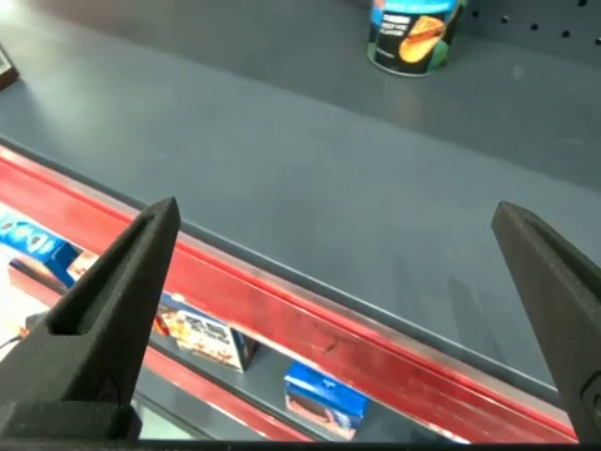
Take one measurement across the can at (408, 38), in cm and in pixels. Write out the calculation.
Actual size ≈ 6.8 cm
Opposite edges: (368, 38), (452, 38)
Apparent size = 452 − 368 = 84 px
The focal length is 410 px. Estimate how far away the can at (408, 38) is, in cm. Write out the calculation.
Depth = focal length × actual size ÷ apparent size = 410 × 6.8 ÷ 84 = 33.2 cm
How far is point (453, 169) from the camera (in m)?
0.290
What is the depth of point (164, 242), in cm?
11.0
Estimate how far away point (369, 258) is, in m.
0.245
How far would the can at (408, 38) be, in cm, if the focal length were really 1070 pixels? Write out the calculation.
Depth = focal length × actual size ÷ apparent size = 1070 × 6.8 ÷ 84 = 86.6 cm
